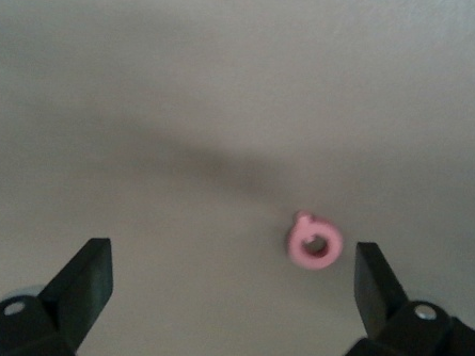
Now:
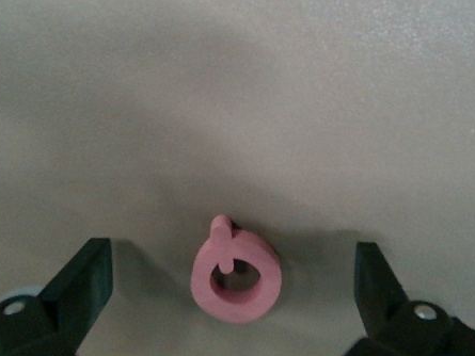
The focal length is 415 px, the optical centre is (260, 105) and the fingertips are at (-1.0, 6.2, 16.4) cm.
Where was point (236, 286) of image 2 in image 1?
[314, 249]
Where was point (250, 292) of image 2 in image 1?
[320, 252]
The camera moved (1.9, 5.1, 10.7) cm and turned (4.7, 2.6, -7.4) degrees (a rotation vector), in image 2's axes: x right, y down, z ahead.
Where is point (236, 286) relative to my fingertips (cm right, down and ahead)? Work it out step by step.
Same point in image 1: (314, 249)
Lens distortion: small
Without the rotation = (314, 249) rotated by (-4.7, -2.6, 7.4) degrees = (275, 292)
Parallax in x = 275 - 236 = 39 px
Pixels from centre = 275 - 260 = 15 px
Depth = (focal length · move right - pixels from centre · move ahead) / parallax = (415 · 1.9 - 15 · 10.7) / 39 = (788.5 - 160.5) / 39 = 628 / 39 = 16.1 cm
Right of the camera = (x - centre x) · depth / focal length = (236 - 260) · 16.1 / 415 = -0.9 cm
Down from the camera = (y - centre y) · depth / focal length = (286 - 105) · 16.1 / 415 = 7.0 cm
Offset = (right, down, depth) - fingertips = (-0.9, 7.0, 16.1) - (-1.0, 6.2, 16.4) = (0.1, 0.8, -0.3) cm
Is that point where the fingertips would close? yes
